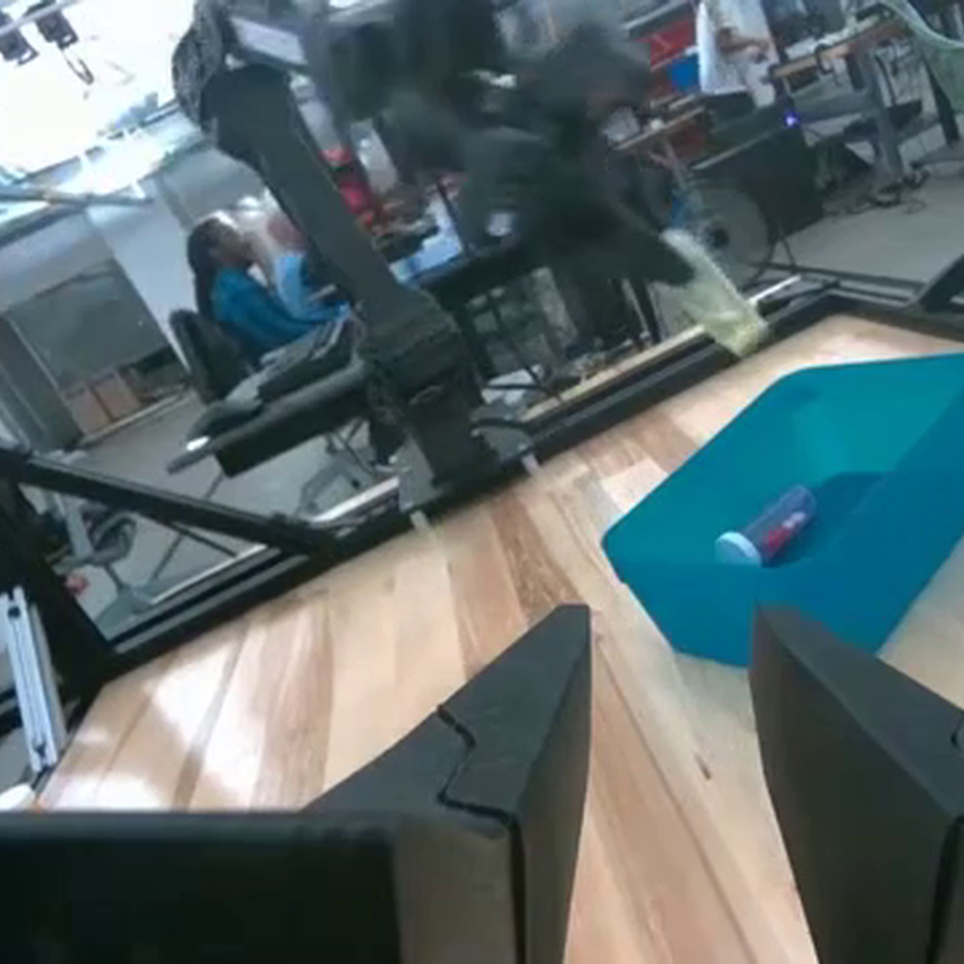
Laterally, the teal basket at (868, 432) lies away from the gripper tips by 6 inches right.
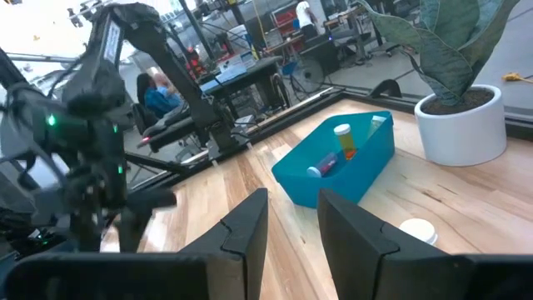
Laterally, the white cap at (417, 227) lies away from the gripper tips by 5 inches right.
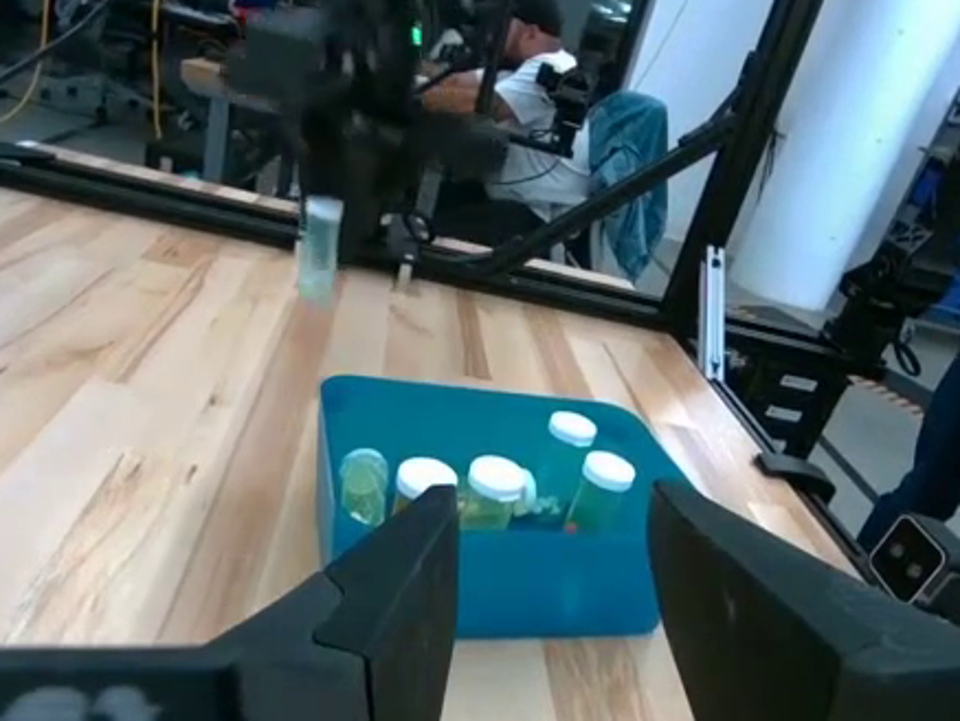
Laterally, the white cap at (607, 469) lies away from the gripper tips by 2 inches right.
